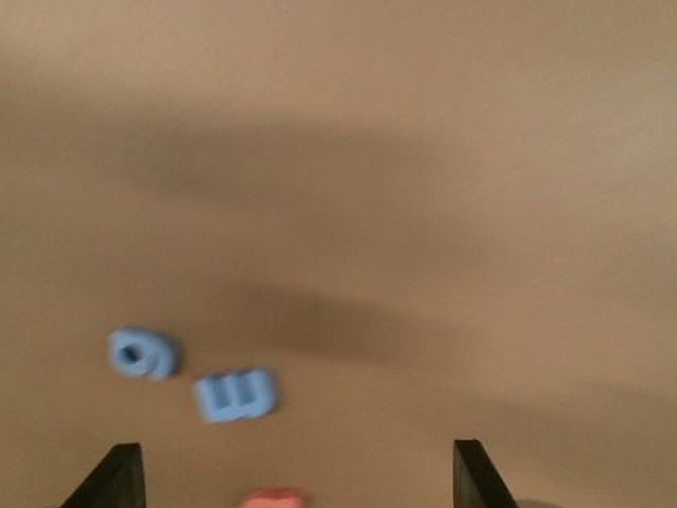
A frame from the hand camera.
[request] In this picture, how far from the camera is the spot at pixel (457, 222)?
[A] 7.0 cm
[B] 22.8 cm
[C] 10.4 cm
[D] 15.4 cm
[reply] [B] 22.8 cm
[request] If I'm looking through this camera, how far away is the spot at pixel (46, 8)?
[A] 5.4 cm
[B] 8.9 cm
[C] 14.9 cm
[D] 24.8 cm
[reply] [D] 24.8 cm
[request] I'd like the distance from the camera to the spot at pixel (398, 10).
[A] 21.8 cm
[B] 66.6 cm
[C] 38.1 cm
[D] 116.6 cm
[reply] [A] 21.8 cm
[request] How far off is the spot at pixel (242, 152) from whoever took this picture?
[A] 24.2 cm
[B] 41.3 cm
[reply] [A] 24.2 cm
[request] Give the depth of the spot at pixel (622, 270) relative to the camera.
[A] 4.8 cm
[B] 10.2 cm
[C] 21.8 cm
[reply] [C] 21.8 cm
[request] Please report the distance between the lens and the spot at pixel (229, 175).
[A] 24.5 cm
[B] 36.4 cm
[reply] [A] 24.5 cm
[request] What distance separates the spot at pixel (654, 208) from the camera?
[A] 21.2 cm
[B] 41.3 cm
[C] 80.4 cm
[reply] [A] 21.2 cm
